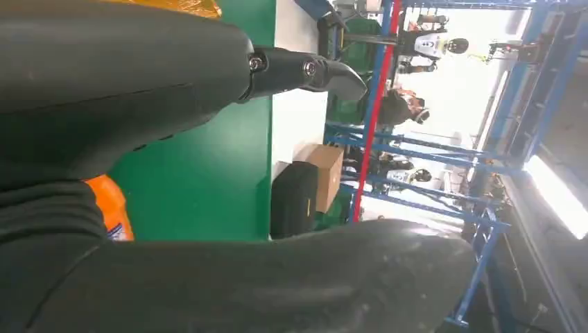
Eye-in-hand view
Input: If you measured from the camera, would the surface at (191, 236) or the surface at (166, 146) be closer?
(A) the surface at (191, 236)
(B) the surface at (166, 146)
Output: (B)
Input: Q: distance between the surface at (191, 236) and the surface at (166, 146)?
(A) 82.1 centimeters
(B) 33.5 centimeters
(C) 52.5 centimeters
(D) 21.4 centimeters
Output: (D)
